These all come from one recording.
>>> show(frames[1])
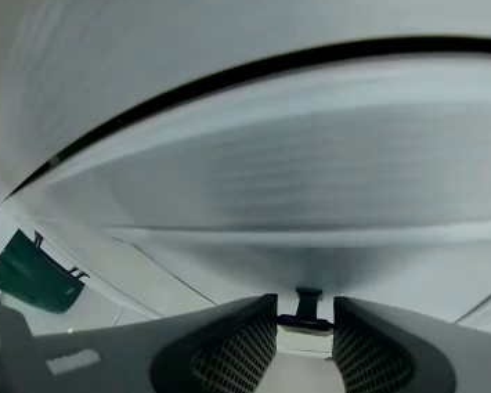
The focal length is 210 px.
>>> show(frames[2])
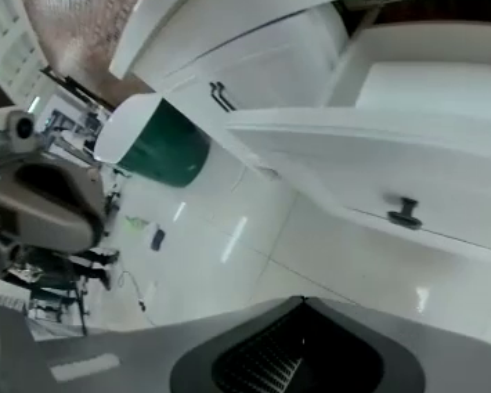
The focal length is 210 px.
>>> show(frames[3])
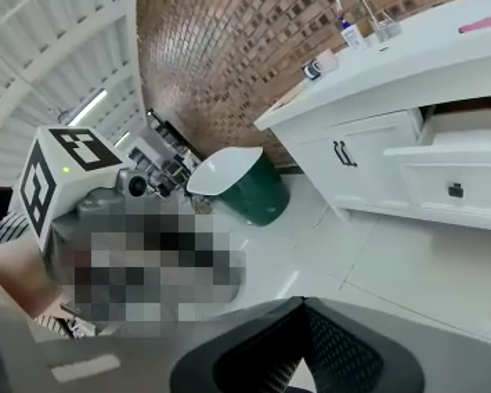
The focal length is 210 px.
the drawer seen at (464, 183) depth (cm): 27
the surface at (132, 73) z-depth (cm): 389
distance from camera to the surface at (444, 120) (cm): 40
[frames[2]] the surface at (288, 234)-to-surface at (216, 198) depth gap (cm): 49
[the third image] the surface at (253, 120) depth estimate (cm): 213
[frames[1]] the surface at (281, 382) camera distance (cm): 46
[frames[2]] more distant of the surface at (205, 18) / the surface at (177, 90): surface at (177, 90)
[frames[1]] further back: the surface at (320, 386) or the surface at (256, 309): surface at (320, 386)
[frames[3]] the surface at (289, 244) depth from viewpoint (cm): 150
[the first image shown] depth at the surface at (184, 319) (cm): 8
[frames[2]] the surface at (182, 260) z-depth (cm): 137
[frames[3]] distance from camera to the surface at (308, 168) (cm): 105
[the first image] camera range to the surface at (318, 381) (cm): 42
